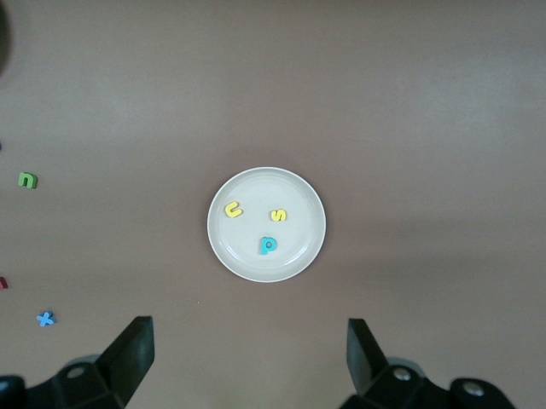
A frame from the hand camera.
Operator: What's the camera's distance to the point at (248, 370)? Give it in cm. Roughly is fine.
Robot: 62
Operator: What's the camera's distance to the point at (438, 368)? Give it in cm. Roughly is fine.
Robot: 62
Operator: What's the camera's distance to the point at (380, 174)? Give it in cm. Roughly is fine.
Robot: 56
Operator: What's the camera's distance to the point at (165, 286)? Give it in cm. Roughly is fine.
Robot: 59
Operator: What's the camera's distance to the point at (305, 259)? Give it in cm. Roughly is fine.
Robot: 57
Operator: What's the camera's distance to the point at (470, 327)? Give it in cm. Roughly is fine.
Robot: 61
